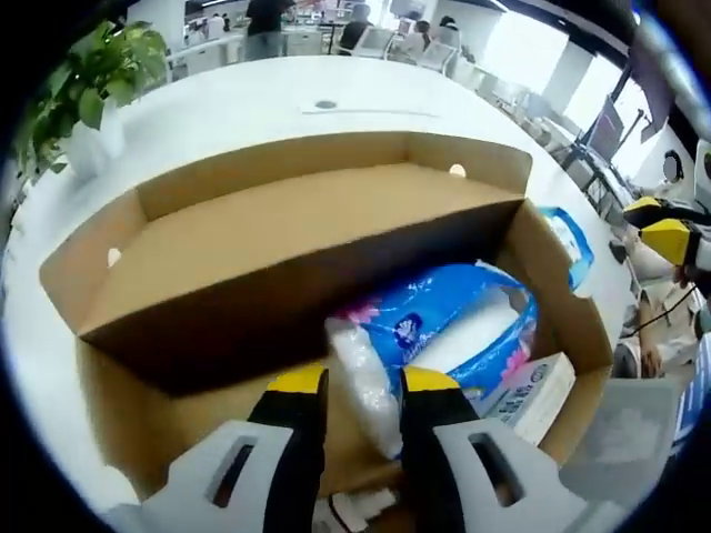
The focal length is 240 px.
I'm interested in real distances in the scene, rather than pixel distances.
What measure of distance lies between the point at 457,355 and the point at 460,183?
5.03 inches

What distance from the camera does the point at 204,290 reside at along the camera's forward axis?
7.2 cm

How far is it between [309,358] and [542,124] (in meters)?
2.666

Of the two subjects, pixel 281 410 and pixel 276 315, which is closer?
pixel 281 410

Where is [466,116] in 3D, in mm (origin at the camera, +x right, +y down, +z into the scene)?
(254, -371, 461)

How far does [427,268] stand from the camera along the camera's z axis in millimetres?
144

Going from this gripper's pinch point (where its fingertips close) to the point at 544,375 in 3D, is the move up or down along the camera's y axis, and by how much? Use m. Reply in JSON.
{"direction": "down", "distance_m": 0.022}

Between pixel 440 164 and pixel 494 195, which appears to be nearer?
pixel 494 195

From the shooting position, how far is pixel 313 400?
0.248 feet

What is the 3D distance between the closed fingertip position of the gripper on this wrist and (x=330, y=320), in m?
0.025

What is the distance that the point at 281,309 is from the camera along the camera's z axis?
106mm

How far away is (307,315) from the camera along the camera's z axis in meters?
0.122

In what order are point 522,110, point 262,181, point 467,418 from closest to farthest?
1. point 467,418
2. point 262,181
3. point 522,110

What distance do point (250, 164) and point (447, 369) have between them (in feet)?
0.719

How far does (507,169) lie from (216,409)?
27.9 centimetres

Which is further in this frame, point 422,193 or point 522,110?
point 522,110

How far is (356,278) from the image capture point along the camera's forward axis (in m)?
0.116

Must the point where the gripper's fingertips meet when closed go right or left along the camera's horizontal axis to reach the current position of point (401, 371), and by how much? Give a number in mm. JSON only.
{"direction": "right", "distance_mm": 20}

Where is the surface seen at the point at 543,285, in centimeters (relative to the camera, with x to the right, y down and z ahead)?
(13.9, 1.7, 14.2)

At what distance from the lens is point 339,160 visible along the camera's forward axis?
8.64 inches

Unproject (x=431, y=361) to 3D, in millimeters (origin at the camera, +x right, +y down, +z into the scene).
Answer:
(36, 53, 116)

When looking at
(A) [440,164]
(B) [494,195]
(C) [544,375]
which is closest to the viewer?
(C) [544,375]

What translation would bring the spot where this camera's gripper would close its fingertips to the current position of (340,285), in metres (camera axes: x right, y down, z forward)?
(-0.009, -0.040, -0.009)

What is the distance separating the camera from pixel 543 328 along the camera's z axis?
0.145 m

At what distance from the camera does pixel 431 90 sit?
0.530 metres

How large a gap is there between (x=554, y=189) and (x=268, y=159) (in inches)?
22.05

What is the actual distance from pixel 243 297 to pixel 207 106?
0.483 meters
